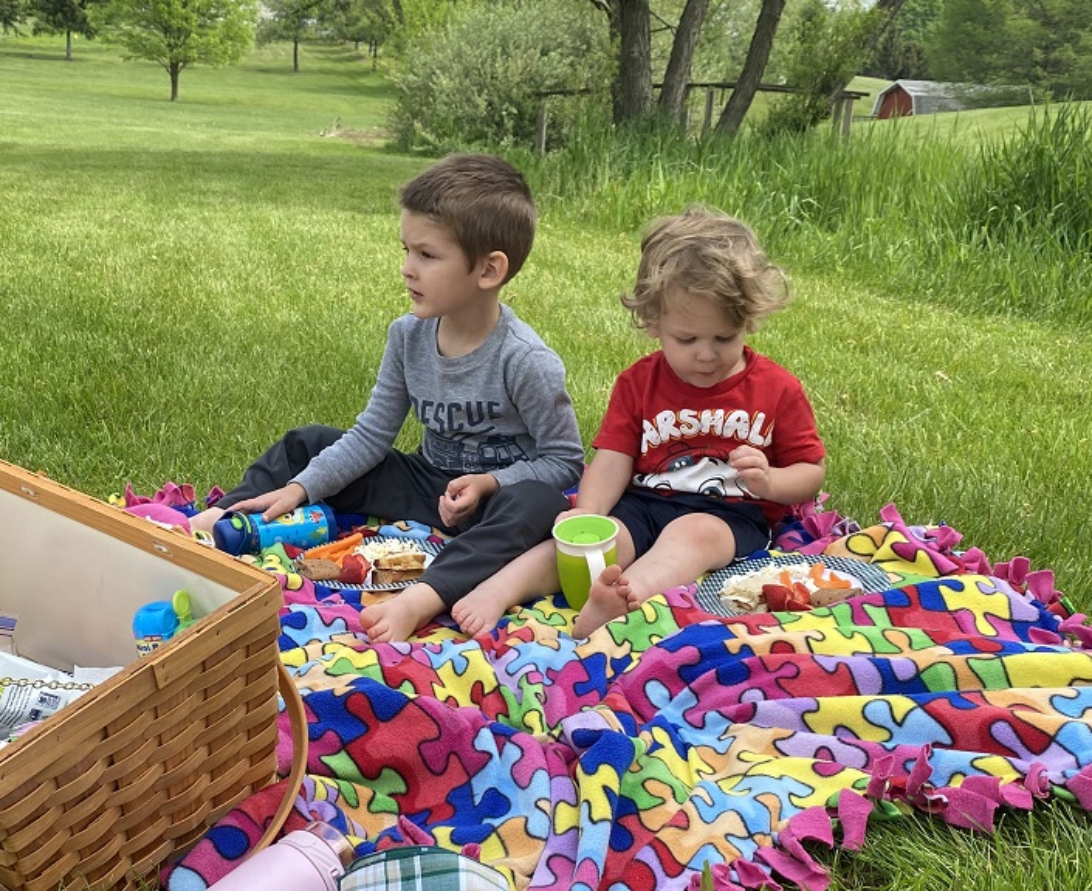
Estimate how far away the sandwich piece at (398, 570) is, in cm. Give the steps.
Opposite edges: (372, 570), (424, 566)
True size ≈ 12.2 cm
Size in pixels = √((424 − 372)² + (570 − 566)²) = 52 px
Focal length ≈ 1090 px
Depth = focal length × true size / size in pixels = 1090 × 12.2 / 52 = 255.7 cm
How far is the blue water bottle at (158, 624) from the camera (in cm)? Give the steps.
Opposite edges: (151, 602), (151, 651)
True size ≈ 7.6 cm
Size in pixels = 651 − 602 = 49 px
Depth = focal length × true size / size in pixels = 1090 × 7.6 / 49 = 169.1 cm
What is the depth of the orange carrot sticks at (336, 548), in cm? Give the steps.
Opposite edges: (303, 559), (363, 537)
True size ≈ 15.4 cm
Size in pixels = √((363 − 303)² + (559 − 537)²) = 64 px
Depth = focal length × true size / size in pixels = 1090 × 15.4 / 64 = 262.3 cm
